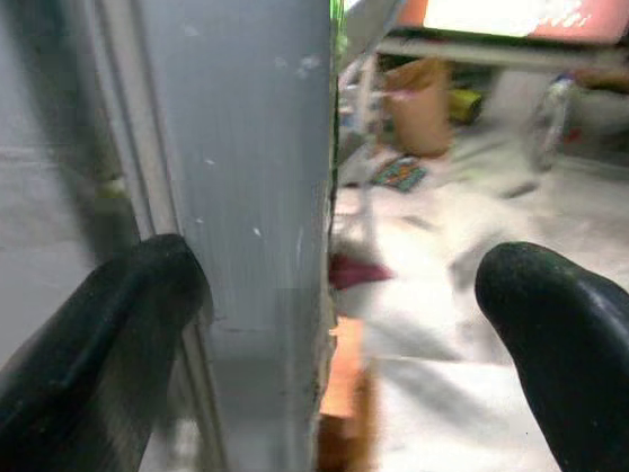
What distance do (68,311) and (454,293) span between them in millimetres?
1186

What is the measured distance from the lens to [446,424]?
891 millimetres

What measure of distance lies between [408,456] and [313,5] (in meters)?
0.904

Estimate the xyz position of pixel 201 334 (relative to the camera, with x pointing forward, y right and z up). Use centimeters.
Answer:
(11.2, -2.8, -2.4)

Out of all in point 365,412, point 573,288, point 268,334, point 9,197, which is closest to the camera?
point 573,288

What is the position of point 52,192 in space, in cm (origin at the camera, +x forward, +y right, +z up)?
(9.6, -5.5, 0.9)

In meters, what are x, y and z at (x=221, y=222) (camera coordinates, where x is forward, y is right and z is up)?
(0.094, -0.019, 0.003)

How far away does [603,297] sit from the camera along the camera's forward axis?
6.9 cm

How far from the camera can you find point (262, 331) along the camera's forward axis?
0.374 ft

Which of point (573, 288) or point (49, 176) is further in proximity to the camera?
point (49, 176)

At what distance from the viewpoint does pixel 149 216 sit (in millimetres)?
99

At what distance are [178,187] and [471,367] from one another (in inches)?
40.11

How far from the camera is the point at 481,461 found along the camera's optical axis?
843 mm

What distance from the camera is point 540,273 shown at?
0.081 meters

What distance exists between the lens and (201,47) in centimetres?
7.3

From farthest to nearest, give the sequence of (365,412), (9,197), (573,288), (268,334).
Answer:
(365,412), (268,334), (9,197), (573,288)

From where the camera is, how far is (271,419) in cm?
13.8

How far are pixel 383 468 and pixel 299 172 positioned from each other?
86.5cm

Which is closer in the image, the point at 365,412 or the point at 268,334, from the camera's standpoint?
the point at 268,334

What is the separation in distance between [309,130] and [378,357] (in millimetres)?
971

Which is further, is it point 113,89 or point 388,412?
point 388,412

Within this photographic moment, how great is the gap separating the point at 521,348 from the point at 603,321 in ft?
0.069

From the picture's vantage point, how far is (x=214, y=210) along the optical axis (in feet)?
0.302
